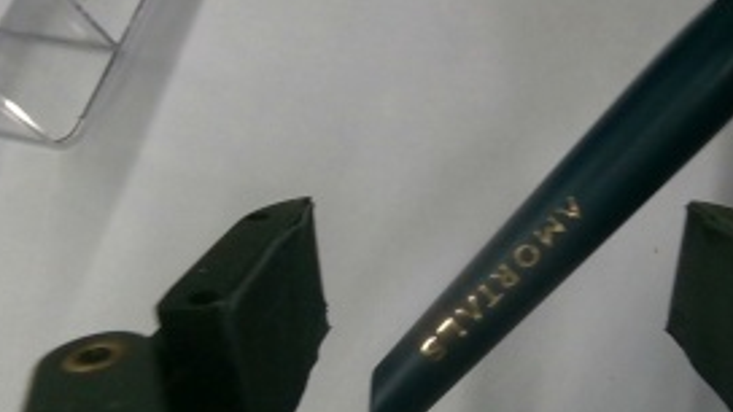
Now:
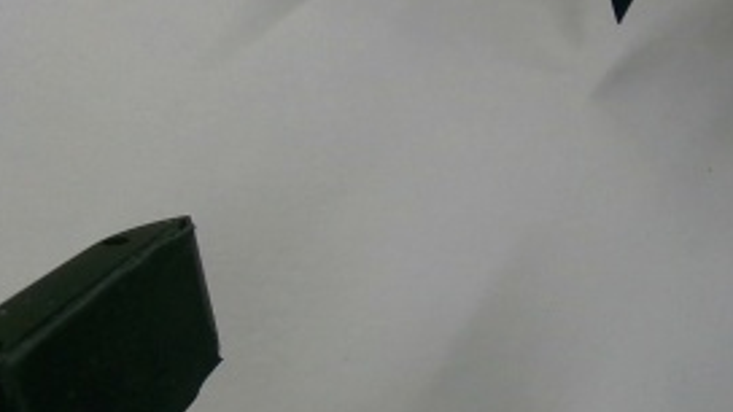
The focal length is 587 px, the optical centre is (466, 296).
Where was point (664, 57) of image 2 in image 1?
[554, 104]
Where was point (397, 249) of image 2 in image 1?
out of view
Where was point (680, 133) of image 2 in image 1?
hidden
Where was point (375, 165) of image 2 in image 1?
hidden
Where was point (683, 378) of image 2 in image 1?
out of view
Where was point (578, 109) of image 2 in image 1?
[477, 227]
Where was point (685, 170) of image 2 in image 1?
[630, 262]
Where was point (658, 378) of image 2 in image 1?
out of view
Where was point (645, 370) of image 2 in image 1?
out of view
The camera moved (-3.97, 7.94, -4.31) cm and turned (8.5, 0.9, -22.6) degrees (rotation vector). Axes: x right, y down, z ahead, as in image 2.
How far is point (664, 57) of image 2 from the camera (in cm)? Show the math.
In image 1: (554, 104)
Lens distortion: small
With the camera's turn undone = (554, 104) rotated by (-8.5, -0.9, 22.6) degrees = (590, 239)
Parallax in y = 239 − 57 = 182 px
Pixels from centre = 239 − 296 = -57 px
Depth = (focal length × move down − pixels from centre × move ahead) / parallax = (587 × 7.94 − (-57) × (-4.31)) / 182 = (4660.78 − 245.67) / 182 = 4415.11 / 182 = 24.3 cm
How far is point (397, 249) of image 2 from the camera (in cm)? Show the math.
In image 1: out of view, so can't triangulate
Depth ≈ 19.2 cm
